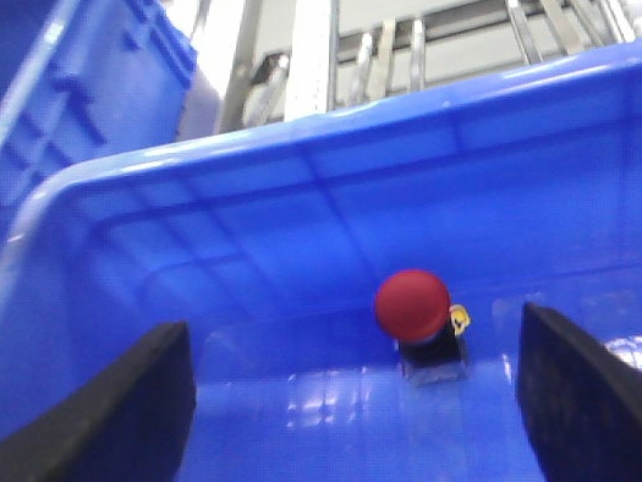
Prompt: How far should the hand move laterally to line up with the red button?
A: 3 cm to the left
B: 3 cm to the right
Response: B

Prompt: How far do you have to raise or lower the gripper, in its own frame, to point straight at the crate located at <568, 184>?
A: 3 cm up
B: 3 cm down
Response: B

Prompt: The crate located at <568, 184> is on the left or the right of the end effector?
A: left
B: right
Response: B

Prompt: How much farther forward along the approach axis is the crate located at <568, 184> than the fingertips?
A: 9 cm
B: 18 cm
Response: B

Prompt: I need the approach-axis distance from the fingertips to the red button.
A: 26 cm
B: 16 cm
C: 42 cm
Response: B

